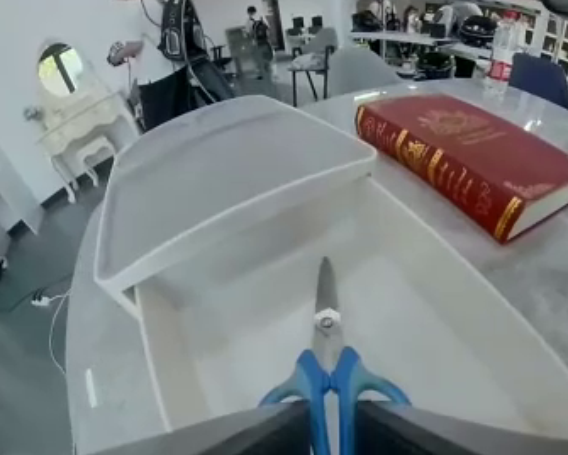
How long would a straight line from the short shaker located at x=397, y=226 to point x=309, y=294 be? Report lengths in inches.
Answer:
No short shaker in view.
Where in the image do you see the box floor, and how far from the camera (in inches)?
Answer:
x=412, y=340, 5.6 inches
Distance of point x=356, y=162 from the lens? Report lengths in inches.
Answer:
6.6
